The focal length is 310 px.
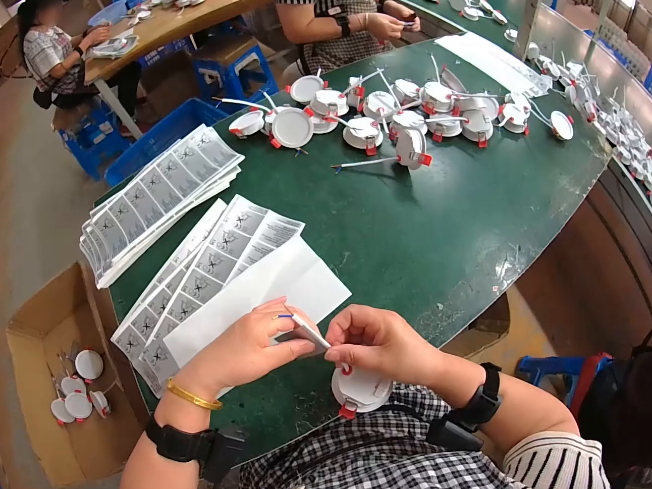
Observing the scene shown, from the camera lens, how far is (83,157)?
62.31 inches

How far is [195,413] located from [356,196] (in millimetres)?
391

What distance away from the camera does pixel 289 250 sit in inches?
17.79

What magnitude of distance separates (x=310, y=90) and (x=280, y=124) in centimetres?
13.6

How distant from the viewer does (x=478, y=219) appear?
1.563ft

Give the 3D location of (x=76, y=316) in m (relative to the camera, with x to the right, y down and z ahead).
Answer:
(-0.636, 0.184, 0.589)

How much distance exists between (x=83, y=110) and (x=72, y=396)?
1593 millimetres

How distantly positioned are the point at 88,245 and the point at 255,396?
0.431 metres

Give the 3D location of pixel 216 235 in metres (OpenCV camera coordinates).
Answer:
(-0.171, -0.015, 0.464)

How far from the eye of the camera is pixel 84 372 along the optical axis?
50.4cm

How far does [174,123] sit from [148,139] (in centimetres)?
15.4

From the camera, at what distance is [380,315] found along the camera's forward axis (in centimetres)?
29.9

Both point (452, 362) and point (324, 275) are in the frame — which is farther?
point (324, 275)

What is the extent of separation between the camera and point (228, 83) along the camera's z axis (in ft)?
4.448

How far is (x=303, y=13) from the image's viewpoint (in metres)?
0.699

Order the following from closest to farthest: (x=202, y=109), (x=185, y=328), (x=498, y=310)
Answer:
(x=185, y=328) < (x=498, y=310) < (x=202, y=109)

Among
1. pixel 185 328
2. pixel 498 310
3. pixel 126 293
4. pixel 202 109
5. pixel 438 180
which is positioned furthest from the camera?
pixel 202 109

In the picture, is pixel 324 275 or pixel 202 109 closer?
pixel 324 275

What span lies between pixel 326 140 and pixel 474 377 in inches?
18.28

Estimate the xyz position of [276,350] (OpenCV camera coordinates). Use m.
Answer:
(-0.046, 0.104, 0.289)

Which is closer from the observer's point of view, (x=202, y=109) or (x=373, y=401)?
(x=373, y=401)

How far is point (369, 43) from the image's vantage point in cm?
82.5

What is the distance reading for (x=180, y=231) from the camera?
1.519 ft
